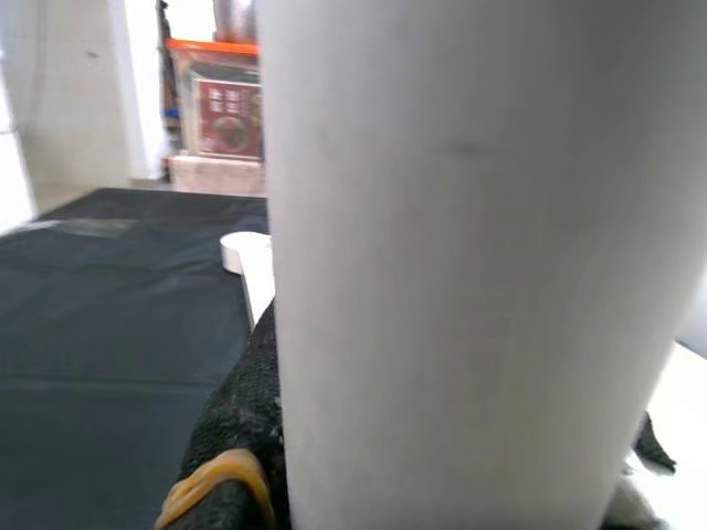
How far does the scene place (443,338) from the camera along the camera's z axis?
4.9 centimetres

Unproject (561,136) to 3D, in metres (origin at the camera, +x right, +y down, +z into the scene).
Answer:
(0.018, -0.011, 0.040)

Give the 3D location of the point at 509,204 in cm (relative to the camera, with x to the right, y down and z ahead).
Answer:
(1.5, -0.5, 4.2)

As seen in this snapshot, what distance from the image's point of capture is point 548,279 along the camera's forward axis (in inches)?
1.80

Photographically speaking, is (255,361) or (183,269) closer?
(255,361)

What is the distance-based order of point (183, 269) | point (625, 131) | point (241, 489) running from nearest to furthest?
point (625, 131)
point (241, 489)
point (183, 269)

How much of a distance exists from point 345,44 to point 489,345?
0.034 m

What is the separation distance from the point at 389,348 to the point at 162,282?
52.2 centimetres

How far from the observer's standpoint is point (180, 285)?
51.3 cm

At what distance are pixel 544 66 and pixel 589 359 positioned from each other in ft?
0.106

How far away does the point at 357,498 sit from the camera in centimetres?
6.1

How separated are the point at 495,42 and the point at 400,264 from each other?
22 millimetres

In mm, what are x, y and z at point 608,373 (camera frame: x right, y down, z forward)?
(29, 14, 53)

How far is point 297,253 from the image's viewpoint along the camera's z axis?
5.2 centimetres

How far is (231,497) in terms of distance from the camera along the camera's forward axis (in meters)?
0.060

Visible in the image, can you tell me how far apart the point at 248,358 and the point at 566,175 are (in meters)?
0.055

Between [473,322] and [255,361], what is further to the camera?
[255,361]

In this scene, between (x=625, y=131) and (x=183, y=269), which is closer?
(x=625, y=131)

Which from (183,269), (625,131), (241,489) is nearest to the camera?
(625,131)

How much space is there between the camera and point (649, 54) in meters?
0.038

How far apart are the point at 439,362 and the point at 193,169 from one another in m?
1.215

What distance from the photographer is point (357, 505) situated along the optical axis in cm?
6.1

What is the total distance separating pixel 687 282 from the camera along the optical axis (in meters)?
0.051
